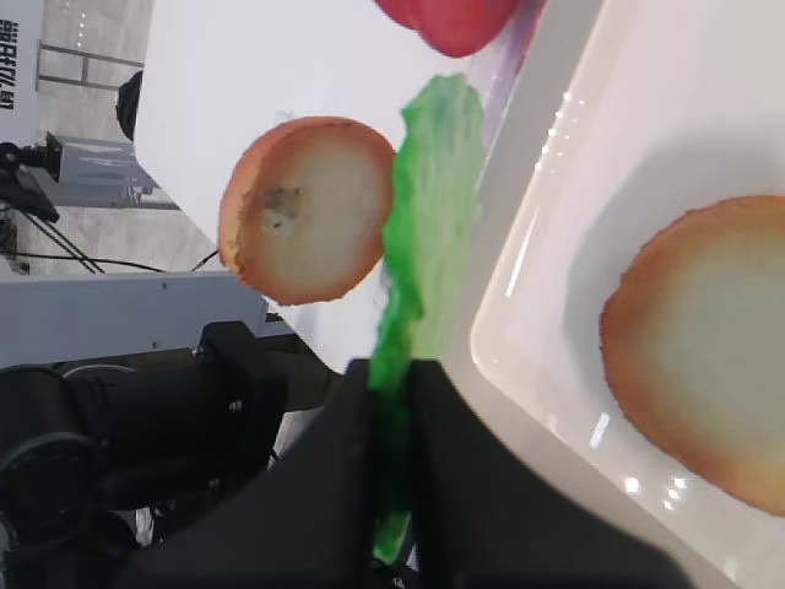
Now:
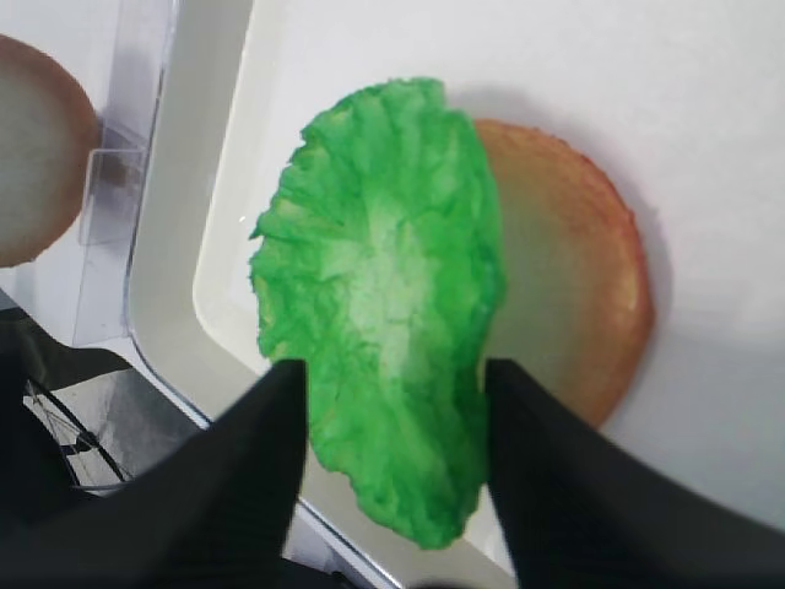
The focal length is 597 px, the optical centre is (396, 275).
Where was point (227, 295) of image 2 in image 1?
[504, 340]
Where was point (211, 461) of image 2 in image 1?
on the gripper
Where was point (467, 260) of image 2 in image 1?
out of view
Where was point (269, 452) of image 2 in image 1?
on the gripper
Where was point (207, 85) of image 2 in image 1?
[517, 162]
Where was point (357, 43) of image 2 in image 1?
[668, 130]
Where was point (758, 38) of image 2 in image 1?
out of view
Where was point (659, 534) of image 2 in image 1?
on the gripper
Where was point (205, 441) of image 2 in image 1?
on the gripper
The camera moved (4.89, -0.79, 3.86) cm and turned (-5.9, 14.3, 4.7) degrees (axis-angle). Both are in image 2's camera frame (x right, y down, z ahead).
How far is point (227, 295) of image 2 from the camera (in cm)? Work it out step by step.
In image 1: (504, 340)
Lens distortion: small
Without the rotation = (504, 340) rotated by (5.9, -14.3, -4.7) degrees = (356, 275)
Parallax in x = 356 − 227 = 129 px
Pixels from centre = 356 − 396 = -40 px
Depth = (focal length × move right − pixels from centre × move ahead) / parallax = (597 × 4.89 − (-40) × 3.86) / 129 = (2919.33 − (-154.4)) / 129 = 3073.73 / 129 = 23.8 cm
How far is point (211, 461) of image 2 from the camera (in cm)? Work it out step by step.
In image 1: it moves with the camera, so can't triangulate
Depth ≈ 8.0 cm
